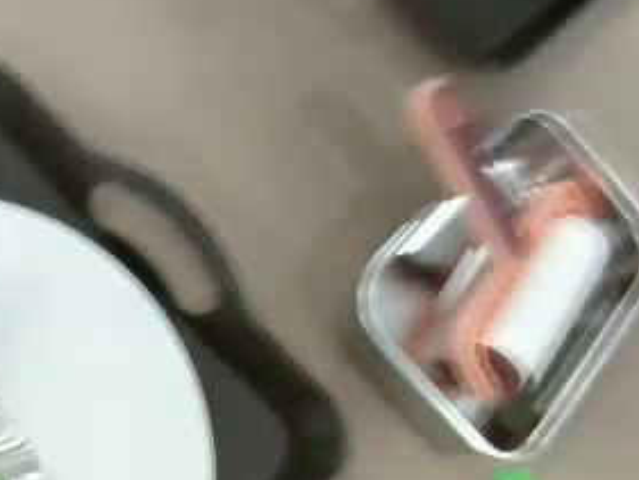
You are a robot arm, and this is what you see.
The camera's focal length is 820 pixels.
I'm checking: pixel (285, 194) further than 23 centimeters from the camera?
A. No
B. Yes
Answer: B.
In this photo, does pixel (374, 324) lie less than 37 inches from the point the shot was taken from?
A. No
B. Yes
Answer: B.
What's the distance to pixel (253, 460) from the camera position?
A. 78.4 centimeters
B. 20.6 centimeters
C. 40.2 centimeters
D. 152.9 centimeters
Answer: C.
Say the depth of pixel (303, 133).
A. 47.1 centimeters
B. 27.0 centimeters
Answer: A.
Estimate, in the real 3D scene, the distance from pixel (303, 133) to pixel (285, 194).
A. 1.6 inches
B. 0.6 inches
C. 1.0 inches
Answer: A.
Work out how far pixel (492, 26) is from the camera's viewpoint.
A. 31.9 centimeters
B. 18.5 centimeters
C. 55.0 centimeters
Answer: C.
